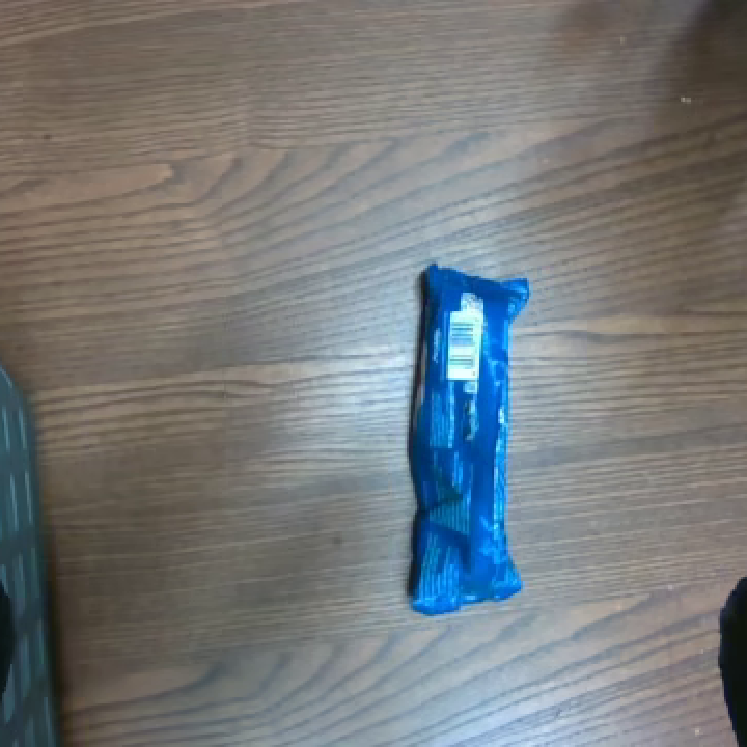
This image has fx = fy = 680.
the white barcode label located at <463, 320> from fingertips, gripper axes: Right 5.8 cm; down 6.3 cm; forward 27.5 cm.
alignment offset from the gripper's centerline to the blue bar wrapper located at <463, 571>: Right 5.8 cm; down 18.5 cm.
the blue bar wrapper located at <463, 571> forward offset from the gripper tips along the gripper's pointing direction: 21.2 cm.
